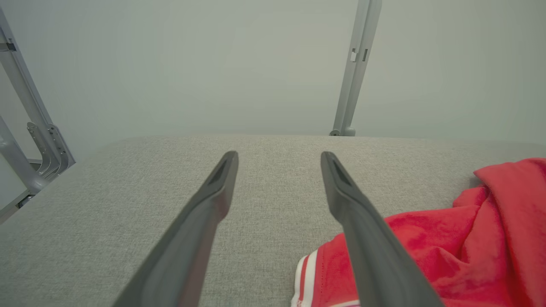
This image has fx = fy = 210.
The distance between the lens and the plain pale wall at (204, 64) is 607 millimeters.
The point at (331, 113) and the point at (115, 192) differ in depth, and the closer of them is the point at (115, 192).
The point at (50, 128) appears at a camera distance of 692 millimeters.
